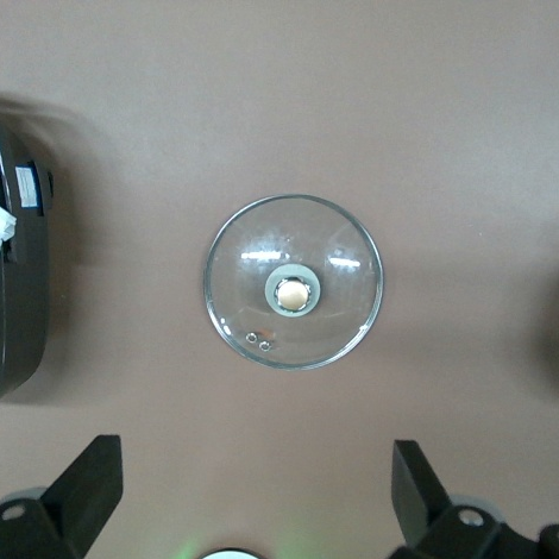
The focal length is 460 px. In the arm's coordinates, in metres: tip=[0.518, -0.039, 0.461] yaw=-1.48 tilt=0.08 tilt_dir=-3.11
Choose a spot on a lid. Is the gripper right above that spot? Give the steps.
Lid: at (295, 272)
Spot straight below the gripper: (280, 286)
Gap right in the image ~ 0.019 m
Gap up in the image ~ 0.014 m
Image right, in the arm's axes = (cos(yaw), sin(yaw)) = (cos(-1.48), sin(-1.48)) = (0.091, -0.996)
Image up, in the arm's axes = (-sin(yaw), cos(yaw)) = (0.996, 0.091)
Move = gap right * image right + gap up * image up = 0.019 * (0.091, -0.996) + 0.014 * (0.996, 0.091) = (0.016, -0.018) m
Target = tip + move = (0.518, -0.039) + (0.016, -0.018) = (0.534, -0.057) m
Distance to move = sqrt(0.016**2 + (-0.018)**2) = 0.024 m
Lined up (within 0.02 m)? 0.024 >= 0.02, so no
